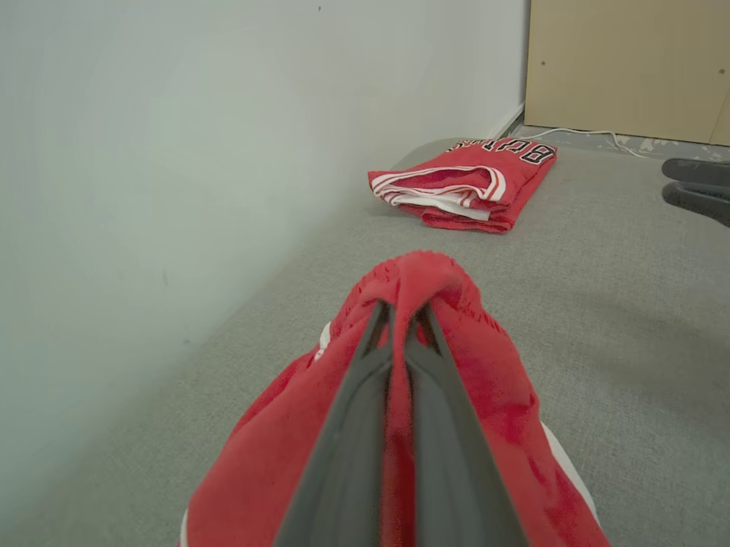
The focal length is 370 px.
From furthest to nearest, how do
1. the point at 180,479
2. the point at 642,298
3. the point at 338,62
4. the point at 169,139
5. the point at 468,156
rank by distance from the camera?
1. the point at 338,62
2. the point at 468,156
3. the point at 169,139
4. the point at 642,298
5. the point at 180,479

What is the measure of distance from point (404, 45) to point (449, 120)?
0.815 ft

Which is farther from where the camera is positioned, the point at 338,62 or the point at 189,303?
the point at 338,62

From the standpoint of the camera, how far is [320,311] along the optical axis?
337 millimetres

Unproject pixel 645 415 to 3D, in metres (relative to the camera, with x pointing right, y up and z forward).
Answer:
(0.173, -0.088, 0.216)

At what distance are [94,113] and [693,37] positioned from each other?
4.490 feet

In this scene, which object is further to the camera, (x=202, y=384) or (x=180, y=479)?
(x=202, y=384)

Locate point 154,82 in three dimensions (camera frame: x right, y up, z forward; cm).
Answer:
(-21.2, 19.3, 37.7)

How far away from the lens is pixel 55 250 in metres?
0.349

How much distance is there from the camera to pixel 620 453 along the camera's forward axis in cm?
20.4

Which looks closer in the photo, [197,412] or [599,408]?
[599,408]

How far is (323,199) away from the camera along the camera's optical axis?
609mm

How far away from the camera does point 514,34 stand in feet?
3.599

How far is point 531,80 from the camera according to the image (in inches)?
48.66

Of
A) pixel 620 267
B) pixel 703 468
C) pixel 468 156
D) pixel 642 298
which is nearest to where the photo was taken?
pixel 703 468

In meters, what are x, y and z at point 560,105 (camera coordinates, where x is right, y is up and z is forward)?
(0.681, 0.593, 1.230)

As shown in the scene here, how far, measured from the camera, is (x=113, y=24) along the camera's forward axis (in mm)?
336

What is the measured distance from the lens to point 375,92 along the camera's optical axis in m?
0.642

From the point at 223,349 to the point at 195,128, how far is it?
252 mm

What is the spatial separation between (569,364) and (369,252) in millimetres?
215

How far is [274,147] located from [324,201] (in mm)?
127

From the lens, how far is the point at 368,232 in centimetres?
42.2

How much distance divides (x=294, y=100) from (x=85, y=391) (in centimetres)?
42.7
